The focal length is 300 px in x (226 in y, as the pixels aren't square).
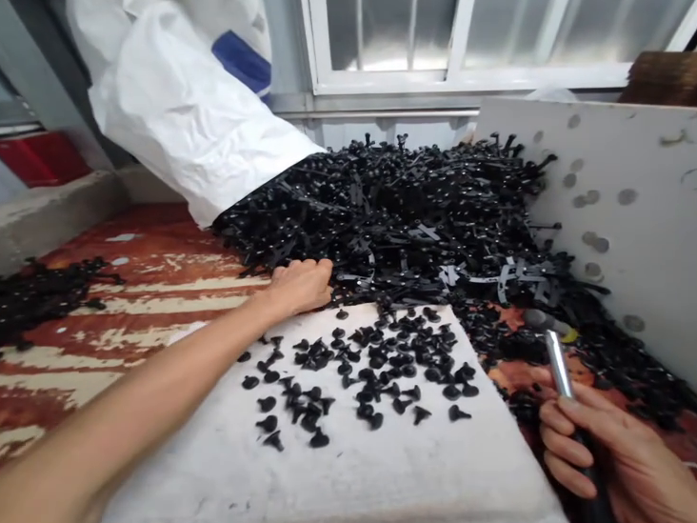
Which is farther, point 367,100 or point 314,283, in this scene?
point 367,100

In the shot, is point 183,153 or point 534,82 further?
point 534,82

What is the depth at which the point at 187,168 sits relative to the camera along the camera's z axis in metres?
0.437

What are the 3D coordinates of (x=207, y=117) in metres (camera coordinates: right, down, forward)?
(-0.206, -0.279, 0.422)

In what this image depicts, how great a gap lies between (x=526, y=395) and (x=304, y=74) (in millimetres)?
915

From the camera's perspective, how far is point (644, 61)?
0.523 metres

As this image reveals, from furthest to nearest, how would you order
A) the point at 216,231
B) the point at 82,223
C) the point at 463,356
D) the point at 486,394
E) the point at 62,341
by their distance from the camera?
the point at 82,223, the point at 216,231, the point at 62,341, the point at 463,356, the point at 486,394

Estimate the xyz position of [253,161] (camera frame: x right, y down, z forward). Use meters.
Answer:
(-0.147, -0.207, 0.453)

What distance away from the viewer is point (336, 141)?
835 mm

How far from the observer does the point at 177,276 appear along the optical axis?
0.519 m

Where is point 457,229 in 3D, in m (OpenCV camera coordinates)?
(0.161, -0.063, 0.433)

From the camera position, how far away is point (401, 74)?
0.714 metres

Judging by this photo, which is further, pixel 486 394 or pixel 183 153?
pixel 183 153

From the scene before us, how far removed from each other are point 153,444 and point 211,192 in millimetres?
397

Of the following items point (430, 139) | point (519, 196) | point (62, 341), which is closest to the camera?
point (62, 341)

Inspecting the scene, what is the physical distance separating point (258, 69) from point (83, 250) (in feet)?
1.994

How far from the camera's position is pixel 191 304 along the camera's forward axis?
1.493 feet

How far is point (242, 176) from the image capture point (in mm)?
452

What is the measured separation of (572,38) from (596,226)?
73.4cm

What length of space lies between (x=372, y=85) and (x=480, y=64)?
10.60 inches

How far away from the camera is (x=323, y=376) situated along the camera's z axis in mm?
312

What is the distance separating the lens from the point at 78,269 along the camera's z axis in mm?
525

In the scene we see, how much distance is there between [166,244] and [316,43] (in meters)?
0.695
